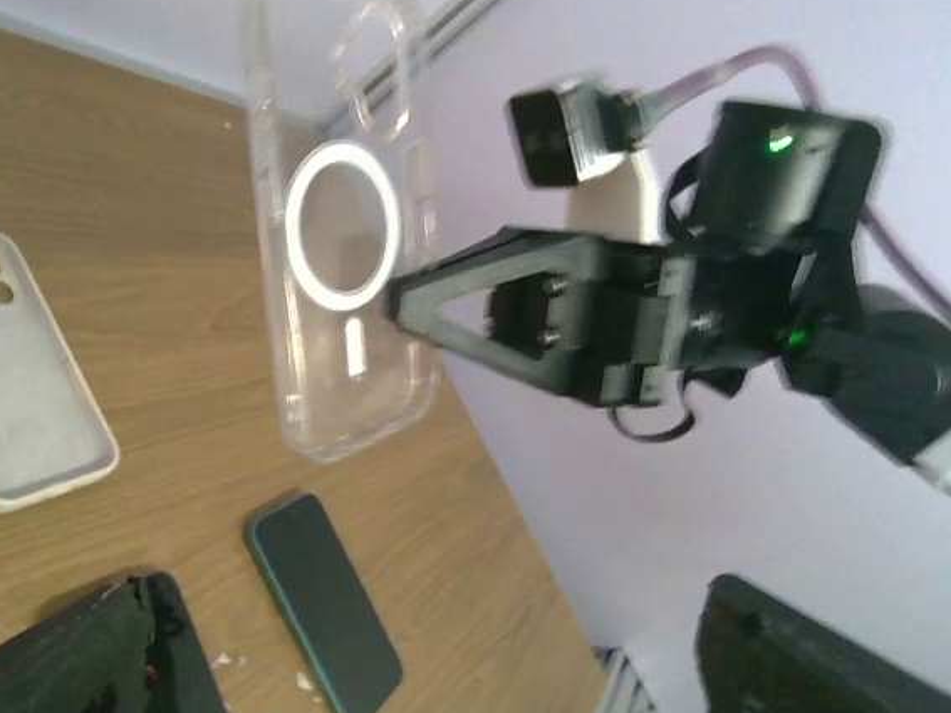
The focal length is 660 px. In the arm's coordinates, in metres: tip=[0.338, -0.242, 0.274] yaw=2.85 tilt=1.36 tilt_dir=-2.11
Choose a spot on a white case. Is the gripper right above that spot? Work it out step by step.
White case: at (7, 401)
Where the gripper would land: below the picture
Error right in the picture ≈ -0.029 m
Error up in the picture ≈ 0.188 m
Picture right, in the arm's axes = (cos(yaw), sin(yaw)) = (cos(2.85), sin(2.85)) = (-0.958, 0.287)
Picture up, in the arm's axes = (-sin(yaw), cos(yaw)) = (-0.287, -0.958)
Move = error right · picture right + error up · picture up = -0.029 · (-0.958, 0.287) + 0.188 · (-0.287, -0.958) = (-0.026, -0.188) m
New position = tip + move = (0.338, -0.242) + (-0.026, -0.188) = (0.312, -0.430) m
Length of the move = √((-0.026)² + (-0.188)²) = 0.190 m
Lined up (within 0.02 m)? 0.190 ≥ 0.02, so no
